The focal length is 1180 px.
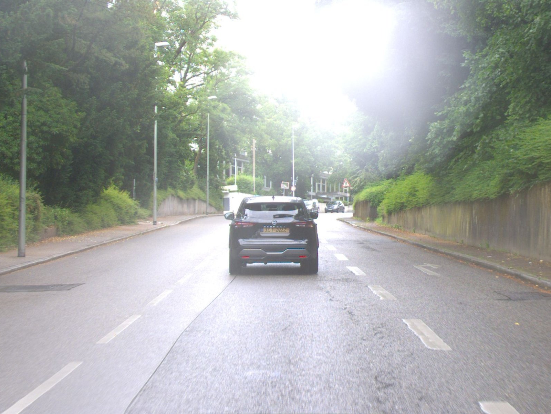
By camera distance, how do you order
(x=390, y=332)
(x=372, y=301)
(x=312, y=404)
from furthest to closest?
(x=372, y=301), (x=390, y=332), (x=312, y=404)

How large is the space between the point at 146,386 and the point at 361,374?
6.45 feet

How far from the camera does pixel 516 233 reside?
31198 mm

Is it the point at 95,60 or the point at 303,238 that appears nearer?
the point at 303,238

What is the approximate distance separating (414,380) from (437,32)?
1082 inches

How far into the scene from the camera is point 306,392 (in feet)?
31.3

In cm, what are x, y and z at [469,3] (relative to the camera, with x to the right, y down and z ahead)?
(533, -555, 3241)

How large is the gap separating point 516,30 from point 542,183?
6.64m

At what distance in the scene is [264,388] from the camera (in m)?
9.71

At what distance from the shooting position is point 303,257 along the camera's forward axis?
23.1 m

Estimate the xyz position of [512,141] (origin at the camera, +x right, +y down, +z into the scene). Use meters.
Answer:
(6.55, -1.79, 32.55)

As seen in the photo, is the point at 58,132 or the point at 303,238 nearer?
the point at 303,238

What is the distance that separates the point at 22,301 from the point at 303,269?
5.71 m

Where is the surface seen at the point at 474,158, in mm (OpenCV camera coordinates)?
(6423, -1559, 37944)

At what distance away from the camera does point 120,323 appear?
50.4ft

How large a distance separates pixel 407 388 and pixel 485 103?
24.5m

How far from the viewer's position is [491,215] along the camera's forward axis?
34.9 meters

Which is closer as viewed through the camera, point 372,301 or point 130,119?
point 372,301

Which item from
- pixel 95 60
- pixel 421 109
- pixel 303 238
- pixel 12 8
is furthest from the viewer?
pixel 95 60

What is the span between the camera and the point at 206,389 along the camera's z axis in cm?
967

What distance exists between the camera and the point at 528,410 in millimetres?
8795

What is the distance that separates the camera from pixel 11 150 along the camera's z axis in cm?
4126

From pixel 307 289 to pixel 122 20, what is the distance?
82.8 feet
